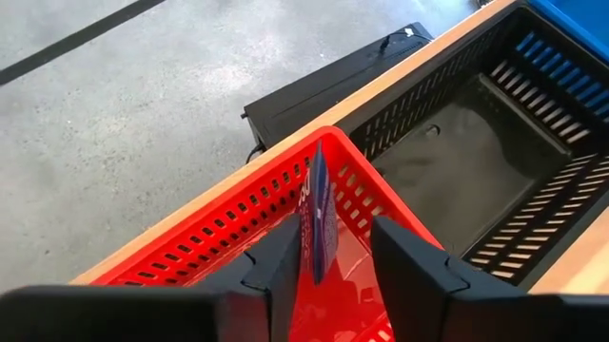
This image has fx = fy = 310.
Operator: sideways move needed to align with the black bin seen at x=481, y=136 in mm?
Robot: 112mm right
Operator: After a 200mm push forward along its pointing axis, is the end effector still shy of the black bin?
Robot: no
